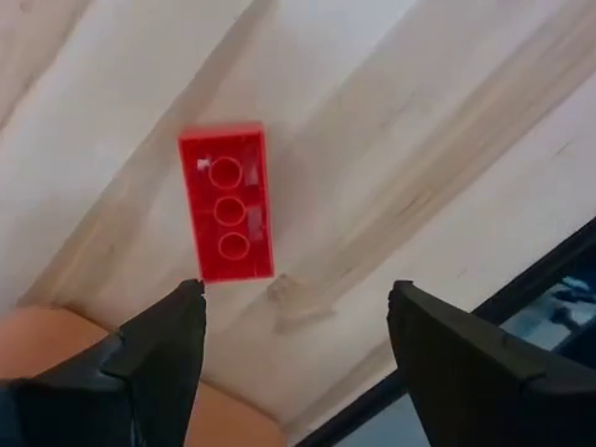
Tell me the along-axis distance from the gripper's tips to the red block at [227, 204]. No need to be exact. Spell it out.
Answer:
Fifty-six millimetres
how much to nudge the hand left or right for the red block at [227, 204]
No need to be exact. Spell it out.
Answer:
Twenty-four millimetres to the left
